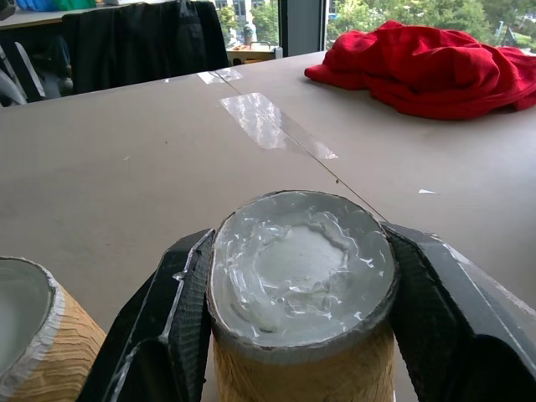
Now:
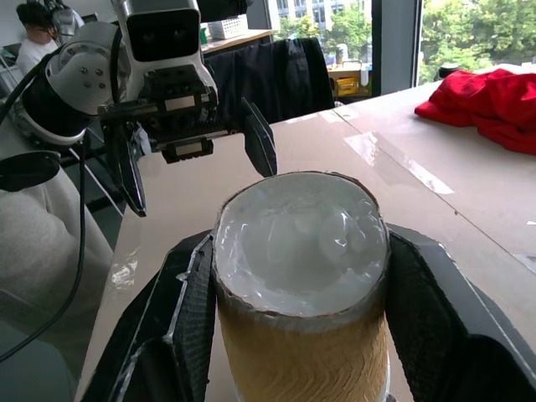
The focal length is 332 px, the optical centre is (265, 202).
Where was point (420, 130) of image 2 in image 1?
[308, 92]
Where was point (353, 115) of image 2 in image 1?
[236, 77]
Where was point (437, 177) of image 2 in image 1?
[321, 141]
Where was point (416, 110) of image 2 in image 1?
[306, 71]
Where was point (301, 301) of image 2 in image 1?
moved
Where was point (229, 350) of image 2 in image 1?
on the gripper
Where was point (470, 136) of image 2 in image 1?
[362, 100]
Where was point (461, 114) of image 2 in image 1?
[354, 75]
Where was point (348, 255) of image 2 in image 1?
moved
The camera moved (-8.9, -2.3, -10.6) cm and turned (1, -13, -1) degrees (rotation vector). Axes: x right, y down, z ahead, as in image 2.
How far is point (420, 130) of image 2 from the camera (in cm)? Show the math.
Match in image 1: (308, 92)
Lens distortion: small
Corrected for the turn = (308, 92) rotated by (-1, 13, 1) degrees = (390, 94)
Shift in y = 94 - 130 = -36 px
Pixels from centre = 94 - 202 = -108 px
Depth = (focal length * move down - pixels from centre * move ahead) / shift = (332 * (-2.3) - (-108) * (-10.6)) / (-36) = (-763.6 - 1144.8) / (-36) = -1908.4 / (-36) = 53.0 cm
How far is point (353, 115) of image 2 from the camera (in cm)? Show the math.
Match in image 1: (236, 77)
Lens distortion: small
Corrected for the turn = (236, 77) rotated by (-1, 13, 1) degrees = (314, 83)
Shift in x = 314 - 353 = -39 px
Pixels from centre = 314 - 265 = 49 px
Depth = (focal length * move right - pixels from centre * move ahead) / shift = (332 * (-8.9) - 49 * (-10.6)) / (-39) = (-2954.8 - (-519.4)) / (-39) = -2435.4 / (-39) = 62.4 cm
